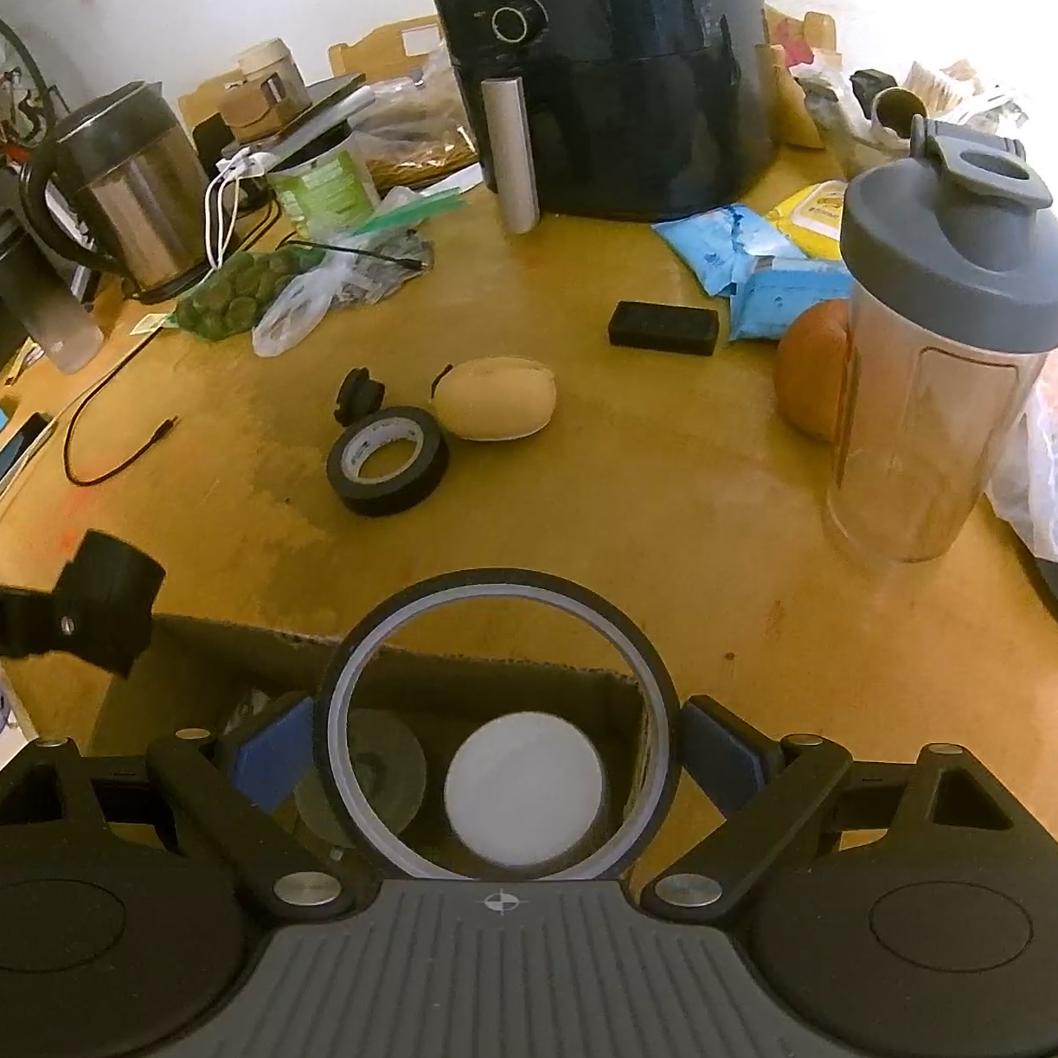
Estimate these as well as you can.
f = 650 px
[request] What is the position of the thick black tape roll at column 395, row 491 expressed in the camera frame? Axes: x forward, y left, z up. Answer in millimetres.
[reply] [357, 58, 32]
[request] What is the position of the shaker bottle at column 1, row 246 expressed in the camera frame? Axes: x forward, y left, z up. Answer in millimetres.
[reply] [489, 542, 329]
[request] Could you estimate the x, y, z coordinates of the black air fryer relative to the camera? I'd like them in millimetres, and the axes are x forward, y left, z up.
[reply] [362, -98, 358]
